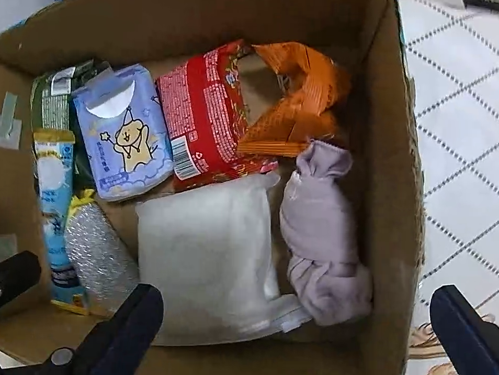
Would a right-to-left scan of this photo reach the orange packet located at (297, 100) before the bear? Yes
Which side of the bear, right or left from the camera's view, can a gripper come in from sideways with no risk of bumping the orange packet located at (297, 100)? Left
